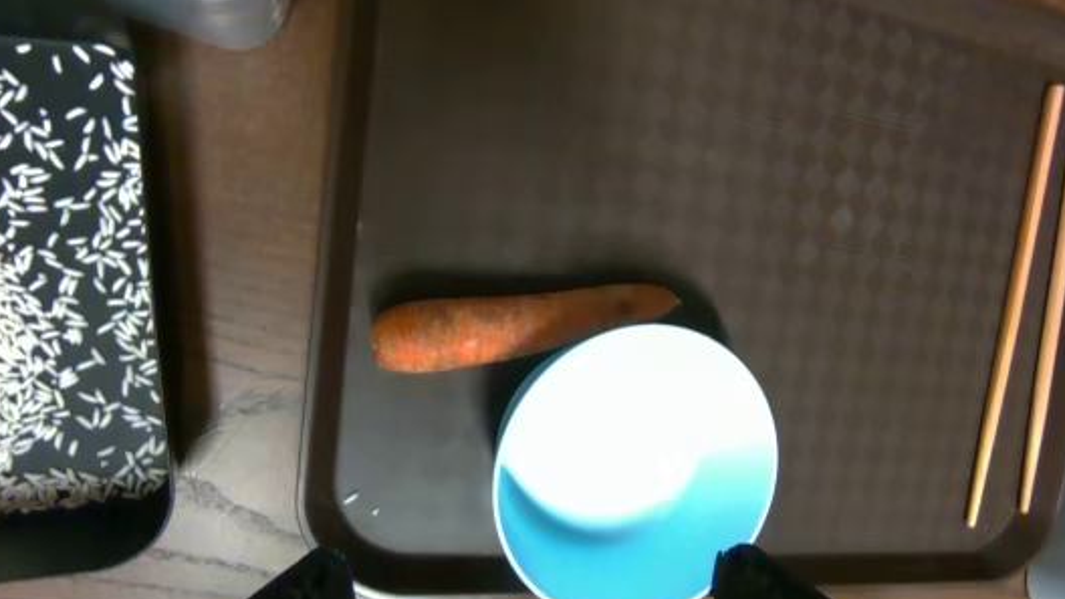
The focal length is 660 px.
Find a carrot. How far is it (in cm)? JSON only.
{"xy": [436, 335], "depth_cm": 24.5}
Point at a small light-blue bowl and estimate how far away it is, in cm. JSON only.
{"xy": [634, 468], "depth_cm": 30.5}
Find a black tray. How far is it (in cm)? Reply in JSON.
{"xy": [747, 144], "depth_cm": 30.1}
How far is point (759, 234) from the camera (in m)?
0.308
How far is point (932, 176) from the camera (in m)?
0.331
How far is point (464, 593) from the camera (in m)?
0.286
